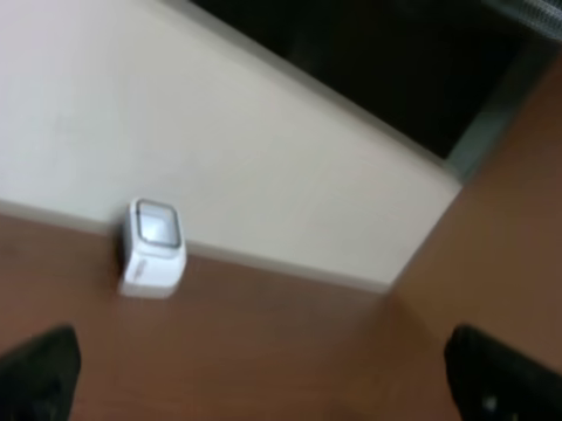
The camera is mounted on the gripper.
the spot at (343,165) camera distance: 81 centimeters
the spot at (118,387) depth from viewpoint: 41 centimeters
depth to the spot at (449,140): 96 centimeters
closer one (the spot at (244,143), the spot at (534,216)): the spot at (244,143)
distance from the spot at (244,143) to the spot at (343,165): 24 centimeters
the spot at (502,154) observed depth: 96 centimeters
